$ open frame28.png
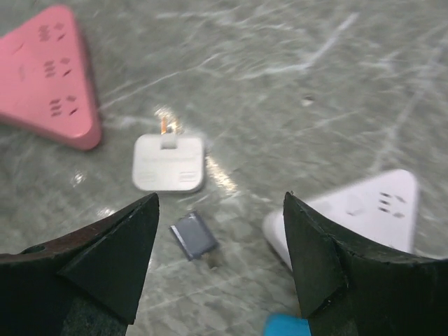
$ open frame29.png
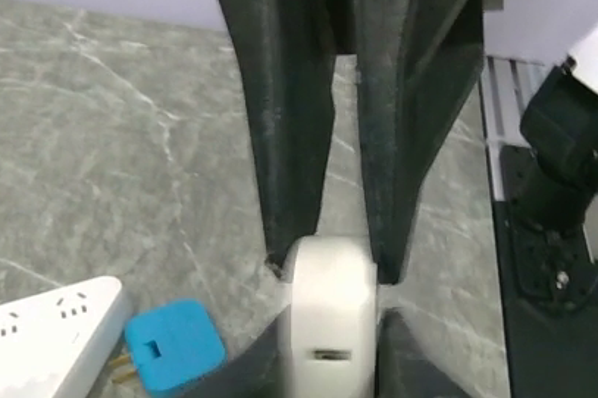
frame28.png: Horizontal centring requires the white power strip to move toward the left.
